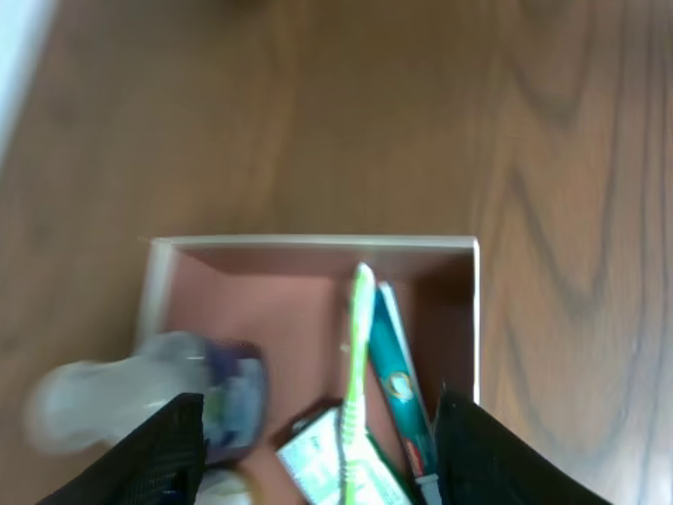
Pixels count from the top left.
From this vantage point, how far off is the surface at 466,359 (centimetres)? roughly 30.1 cm
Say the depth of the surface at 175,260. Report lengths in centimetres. roughly 28.9 cm
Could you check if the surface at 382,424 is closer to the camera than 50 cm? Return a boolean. true
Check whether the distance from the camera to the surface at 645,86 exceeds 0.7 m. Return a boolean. false
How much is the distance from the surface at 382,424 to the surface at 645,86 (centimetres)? roughly 29.6 cm
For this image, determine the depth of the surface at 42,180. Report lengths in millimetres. roughly 454 mm
